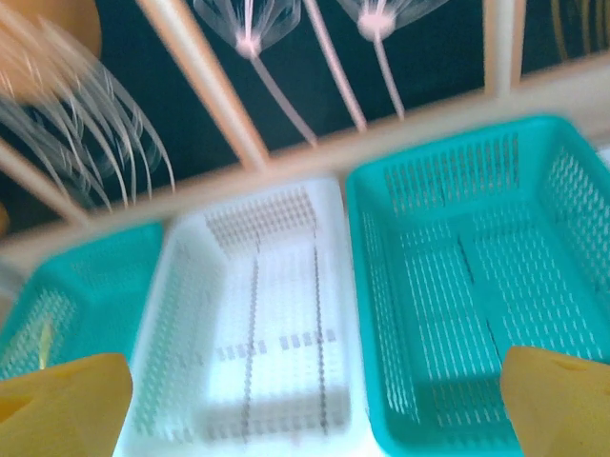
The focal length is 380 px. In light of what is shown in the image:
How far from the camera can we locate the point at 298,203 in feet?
1.76

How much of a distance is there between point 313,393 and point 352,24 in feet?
1.40

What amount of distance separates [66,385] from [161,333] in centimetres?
42.9

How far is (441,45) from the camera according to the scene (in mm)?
443

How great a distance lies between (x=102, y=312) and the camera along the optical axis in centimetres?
65.8

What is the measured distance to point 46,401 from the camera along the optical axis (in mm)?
68

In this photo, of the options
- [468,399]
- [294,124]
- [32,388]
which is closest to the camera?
[32,388]

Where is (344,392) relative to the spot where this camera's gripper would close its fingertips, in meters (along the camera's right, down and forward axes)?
(0.043, 0.148, 0.334)

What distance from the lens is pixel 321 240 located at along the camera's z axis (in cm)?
57.2

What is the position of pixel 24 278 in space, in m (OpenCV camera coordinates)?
(-0.596, 0.098, 0.792)

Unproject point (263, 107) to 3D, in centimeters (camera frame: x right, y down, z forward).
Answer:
(-5.5, -16.7, 50.2)

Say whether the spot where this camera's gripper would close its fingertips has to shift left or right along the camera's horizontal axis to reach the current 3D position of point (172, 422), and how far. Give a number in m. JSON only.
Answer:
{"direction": "left", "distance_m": 0.156}

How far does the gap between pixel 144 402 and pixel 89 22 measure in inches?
16.86

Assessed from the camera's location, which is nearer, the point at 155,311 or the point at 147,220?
the point at 155,311

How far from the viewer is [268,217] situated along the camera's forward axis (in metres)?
0.56

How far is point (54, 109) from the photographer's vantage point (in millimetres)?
499

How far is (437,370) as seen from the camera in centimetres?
40.9

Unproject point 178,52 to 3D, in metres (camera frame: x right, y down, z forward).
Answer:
(-0.150, -0.214, 0.444)

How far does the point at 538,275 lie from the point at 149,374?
46.4 cm

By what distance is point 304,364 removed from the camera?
46.7cm

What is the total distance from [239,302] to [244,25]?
0.37 metres

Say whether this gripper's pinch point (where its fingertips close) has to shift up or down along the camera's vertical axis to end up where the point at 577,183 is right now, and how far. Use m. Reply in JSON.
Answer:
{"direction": "up", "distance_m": 0.087}

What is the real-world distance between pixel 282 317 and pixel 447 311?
0.21 meters

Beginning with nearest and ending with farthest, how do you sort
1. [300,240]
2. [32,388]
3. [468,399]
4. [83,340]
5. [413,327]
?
1. [32,388]
2. [468,399]
3. [413,327]
4. [300,240]
5. [83,340]

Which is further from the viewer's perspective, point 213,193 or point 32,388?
point 213,193

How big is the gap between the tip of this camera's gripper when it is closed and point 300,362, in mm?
397

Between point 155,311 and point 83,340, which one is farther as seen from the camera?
point 83,340
